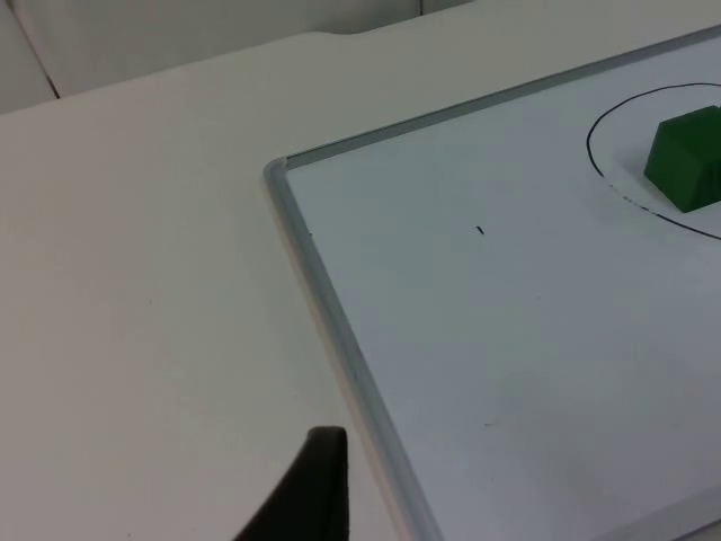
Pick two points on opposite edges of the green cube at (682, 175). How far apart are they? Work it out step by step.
Physical span ≈ 6.9 cm
Edge pixels: (682, 115), (682, 211)
Apparent span = 211 - 115 = 96 px
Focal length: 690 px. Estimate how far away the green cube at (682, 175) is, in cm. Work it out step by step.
Depth = focal length · physical span / apparent span = 690 · 6.9 / 96 = 49.6 cm
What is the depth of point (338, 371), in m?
0.455
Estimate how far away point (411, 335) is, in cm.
46.7
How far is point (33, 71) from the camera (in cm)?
69.2
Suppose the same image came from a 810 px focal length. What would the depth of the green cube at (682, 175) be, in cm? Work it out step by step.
Depth = focal length · physical span / apparent span = 810 · 6.9 / 96 = 58.2 cm
